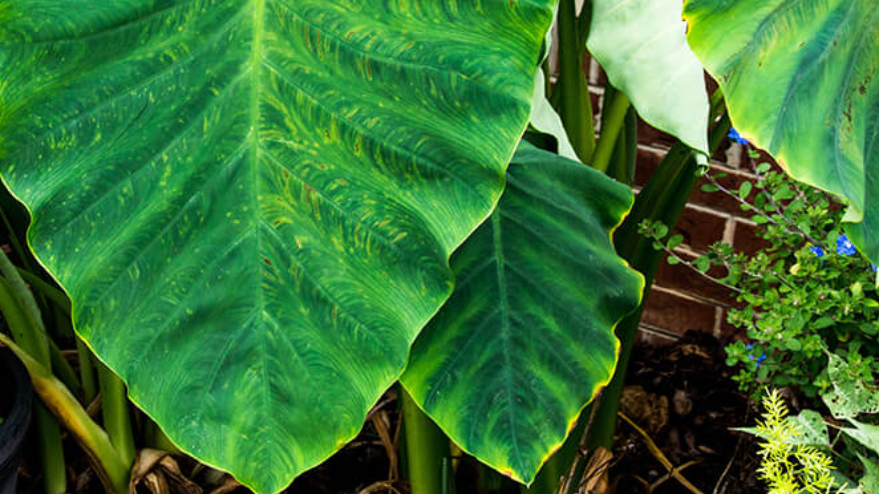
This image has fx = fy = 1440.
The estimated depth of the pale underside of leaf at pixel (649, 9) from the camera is 1.48 metres.
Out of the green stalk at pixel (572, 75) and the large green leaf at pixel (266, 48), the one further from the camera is the green stalk.
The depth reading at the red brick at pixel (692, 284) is 2.18 metres.
